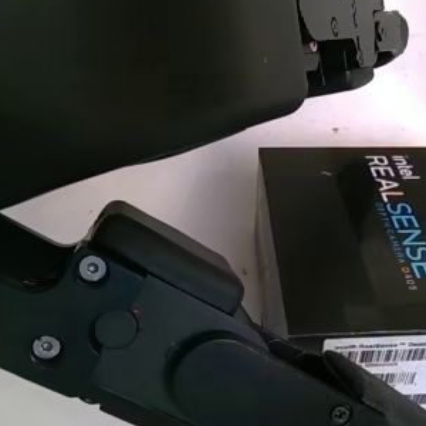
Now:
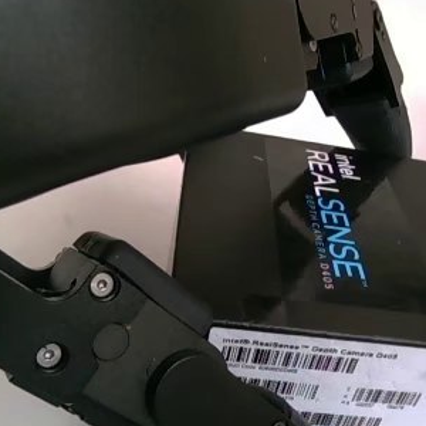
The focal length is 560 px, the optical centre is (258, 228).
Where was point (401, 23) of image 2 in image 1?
out of view
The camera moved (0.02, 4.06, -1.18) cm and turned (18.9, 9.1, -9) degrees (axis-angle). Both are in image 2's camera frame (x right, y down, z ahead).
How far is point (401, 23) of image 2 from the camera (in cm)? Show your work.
Match in image 1: out of view, so can't triangulate
Depth by eye ≈ 53.8 cm
